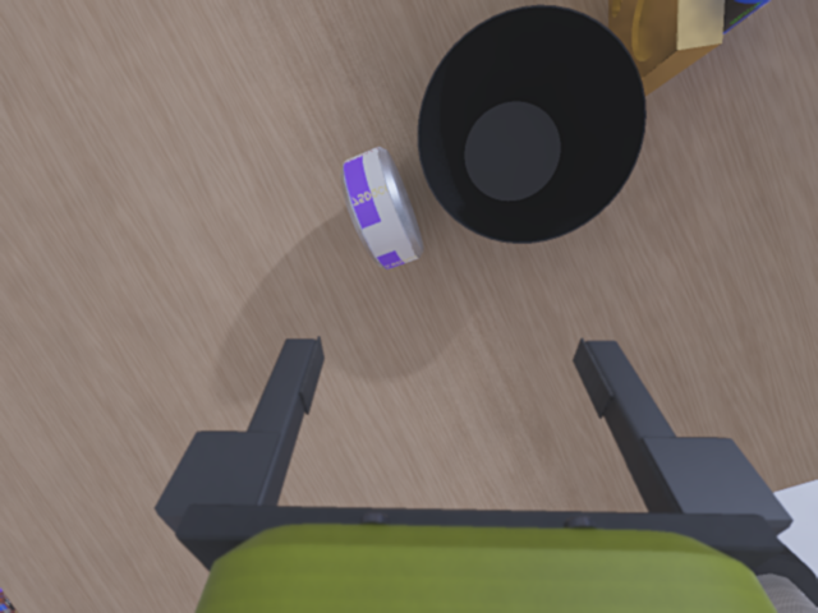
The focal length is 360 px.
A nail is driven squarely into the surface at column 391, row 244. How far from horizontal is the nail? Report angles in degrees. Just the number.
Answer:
51
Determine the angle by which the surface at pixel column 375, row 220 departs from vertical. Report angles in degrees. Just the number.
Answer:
79
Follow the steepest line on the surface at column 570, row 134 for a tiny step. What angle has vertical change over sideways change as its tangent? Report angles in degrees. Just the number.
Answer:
53
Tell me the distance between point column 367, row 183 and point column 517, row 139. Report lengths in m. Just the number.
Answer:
0.138
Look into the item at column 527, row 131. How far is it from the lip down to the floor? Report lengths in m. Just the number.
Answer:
0.062
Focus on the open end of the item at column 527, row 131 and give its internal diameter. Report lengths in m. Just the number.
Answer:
0.141
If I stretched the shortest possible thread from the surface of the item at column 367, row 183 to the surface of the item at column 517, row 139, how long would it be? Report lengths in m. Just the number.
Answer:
0.019
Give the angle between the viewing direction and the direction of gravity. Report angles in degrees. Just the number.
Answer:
13
